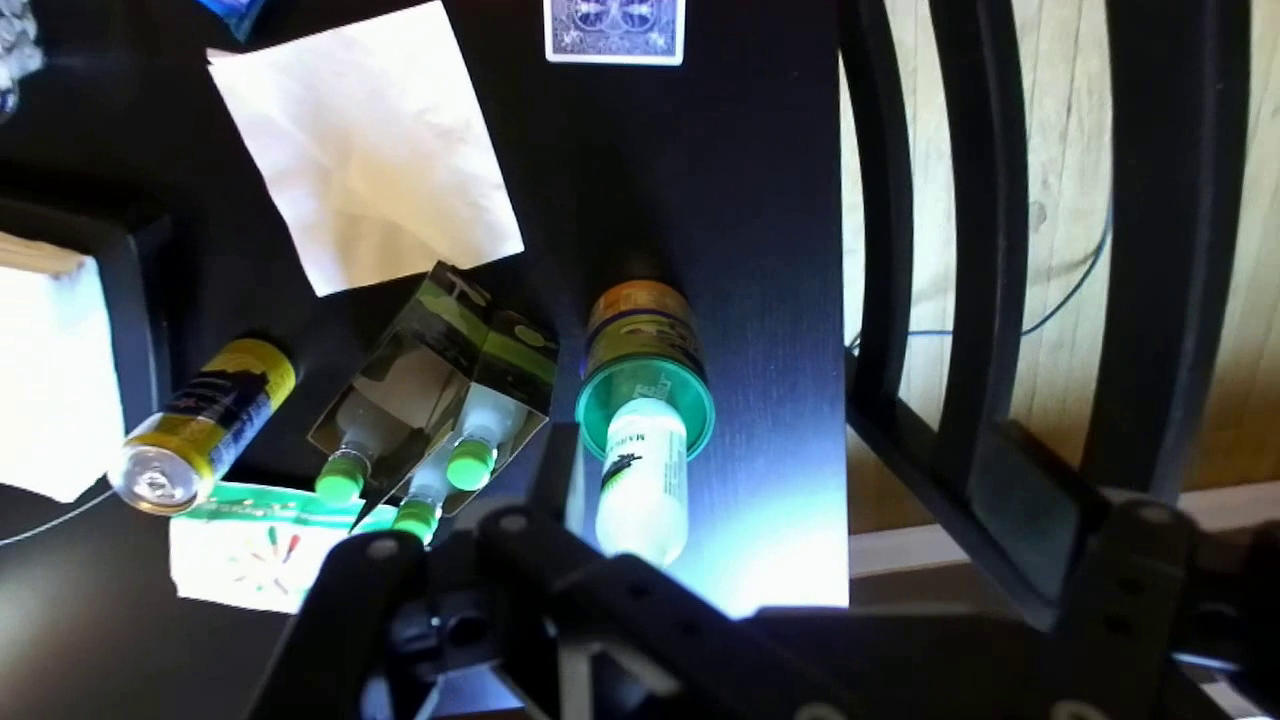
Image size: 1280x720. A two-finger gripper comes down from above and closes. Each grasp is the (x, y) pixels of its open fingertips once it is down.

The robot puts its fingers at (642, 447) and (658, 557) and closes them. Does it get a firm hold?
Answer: Yes

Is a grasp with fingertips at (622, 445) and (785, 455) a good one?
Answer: No

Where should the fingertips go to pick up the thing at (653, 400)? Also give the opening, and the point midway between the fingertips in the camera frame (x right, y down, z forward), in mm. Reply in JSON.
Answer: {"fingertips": [[578, 482], [713, 521]], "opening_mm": 75, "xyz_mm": [1, 72, 381]}

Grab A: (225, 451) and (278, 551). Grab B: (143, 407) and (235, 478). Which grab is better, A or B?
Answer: B

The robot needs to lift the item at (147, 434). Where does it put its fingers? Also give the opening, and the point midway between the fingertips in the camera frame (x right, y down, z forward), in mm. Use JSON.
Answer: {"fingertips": [[126, 414], [237, 484]], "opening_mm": 78, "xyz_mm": [-299, 56, 477]}

